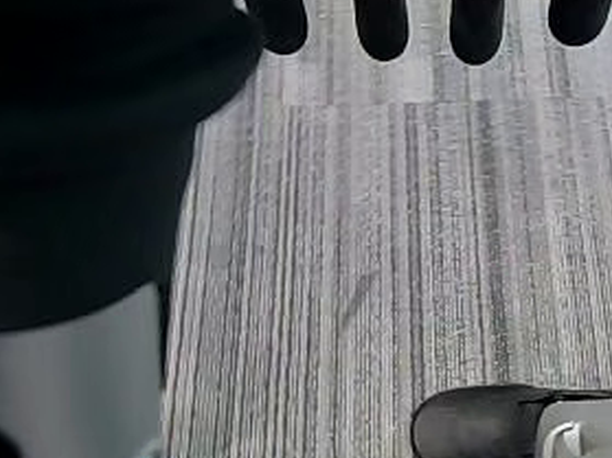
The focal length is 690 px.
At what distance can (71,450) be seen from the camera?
0.353 feet

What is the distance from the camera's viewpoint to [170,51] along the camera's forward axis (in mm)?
62

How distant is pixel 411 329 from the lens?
0.546 metres

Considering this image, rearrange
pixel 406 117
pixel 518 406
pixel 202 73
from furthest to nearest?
pixel 406 117, pixel 518 406, pixel 202 73

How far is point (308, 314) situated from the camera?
55.8cm

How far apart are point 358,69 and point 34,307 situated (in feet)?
1.823

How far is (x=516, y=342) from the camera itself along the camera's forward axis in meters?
0.535

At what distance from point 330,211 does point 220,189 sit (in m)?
0.094

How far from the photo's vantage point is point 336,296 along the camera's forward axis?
1.839ft

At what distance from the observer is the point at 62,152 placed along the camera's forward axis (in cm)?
8.4

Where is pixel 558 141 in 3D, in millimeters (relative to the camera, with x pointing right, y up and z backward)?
(224, 78, -586)

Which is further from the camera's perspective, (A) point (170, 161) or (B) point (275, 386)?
(B) point (275, 386)

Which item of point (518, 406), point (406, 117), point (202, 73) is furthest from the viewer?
point (406, 117)

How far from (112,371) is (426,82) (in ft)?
1.809

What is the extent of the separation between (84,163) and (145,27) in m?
0.027

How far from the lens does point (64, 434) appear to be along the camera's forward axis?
0.107m

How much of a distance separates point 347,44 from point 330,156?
0.375ft

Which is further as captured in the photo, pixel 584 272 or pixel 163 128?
pixel 584 272

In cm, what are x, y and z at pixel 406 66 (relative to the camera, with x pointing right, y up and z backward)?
(9.2, 14.9, -62.2)

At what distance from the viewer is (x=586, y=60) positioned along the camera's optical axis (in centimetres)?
61.1

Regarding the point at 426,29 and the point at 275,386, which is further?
the point at 426,29

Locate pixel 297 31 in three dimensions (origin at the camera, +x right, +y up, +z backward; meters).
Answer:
(-0.002, 0.050, -0.177)

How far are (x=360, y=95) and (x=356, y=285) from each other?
6.88 inches
